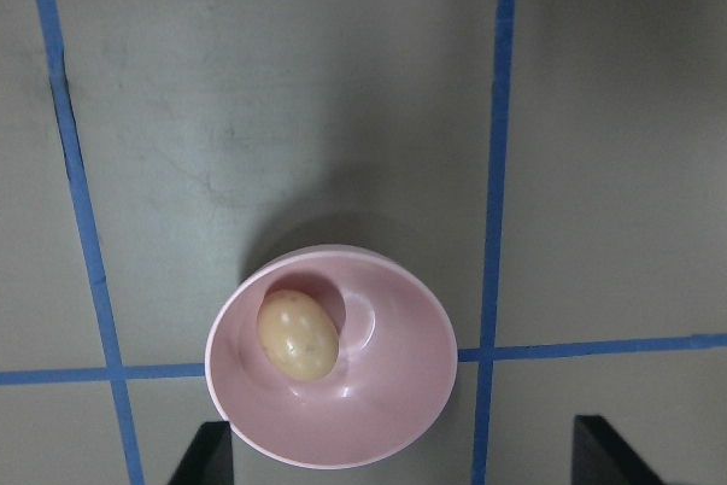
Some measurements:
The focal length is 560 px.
Horizontal alignment with the egg requires moving which way, left or right? Left.
How far away along the pointing direction is the egg from the gripper fingertips? (in cm) Around 15.7 cm.
